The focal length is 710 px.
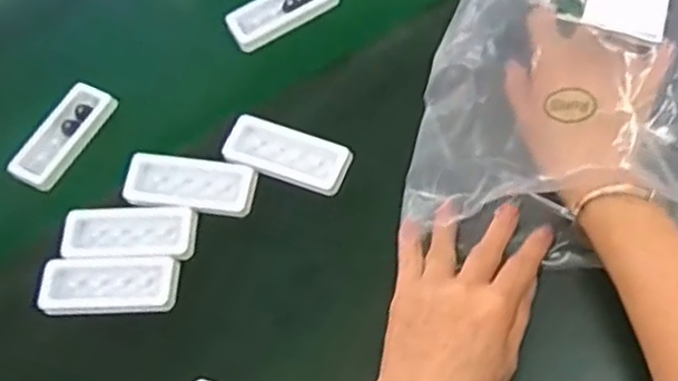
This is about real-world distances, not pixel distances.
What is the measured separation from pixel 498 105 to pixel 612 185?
10.3 cm

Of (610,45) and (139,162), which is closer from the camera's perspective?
(610,45)

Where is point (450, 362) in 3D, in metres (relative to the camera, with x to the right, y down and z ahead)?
(0.060, 0.093, 0.376)

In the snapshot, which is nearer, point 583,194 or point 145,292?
point 583,194

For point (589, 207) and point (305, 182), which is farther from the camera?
point (305, 182)

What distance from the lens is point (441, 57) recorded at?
0.498 m

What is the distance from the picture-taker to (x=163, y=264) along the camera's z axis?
1.681 feet

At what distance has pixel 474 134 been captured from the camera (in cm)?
48.3

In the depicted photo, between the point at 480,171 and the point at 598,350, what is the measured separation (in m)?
0.152

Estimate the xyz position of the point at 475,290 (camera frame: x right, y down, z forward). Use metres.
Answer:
(0.078, 0.056, 0.395)

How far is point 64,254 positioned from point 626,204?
1.240ft

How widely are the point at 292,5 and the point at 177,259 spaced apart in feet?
0.766

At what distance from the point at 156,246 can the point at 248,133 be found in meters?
0.102

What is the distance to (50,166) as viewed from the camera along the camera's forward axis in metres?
0.599

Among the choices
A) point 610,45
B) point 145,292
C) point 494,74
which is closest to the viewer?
point 610,45

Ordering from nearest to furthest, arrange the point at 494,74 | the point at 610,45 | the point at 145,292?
1. the point at 610,45
2. the point at 494,74
3. the point at 145,292

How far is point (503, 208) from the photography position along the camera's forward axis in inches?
18.34

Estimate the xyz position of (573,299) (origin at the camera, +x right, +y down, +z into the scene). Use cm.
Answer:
(14.6, 6.7, 42.1)

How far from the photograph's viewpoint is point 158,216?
531 millimetres

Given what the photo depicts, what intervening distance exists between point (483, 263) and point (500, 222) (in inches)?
1.45

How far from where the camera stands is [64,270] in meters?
0.525

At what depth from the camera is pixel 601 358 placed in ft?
1.309

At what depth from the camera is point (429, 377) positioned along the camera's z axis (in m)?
0.375
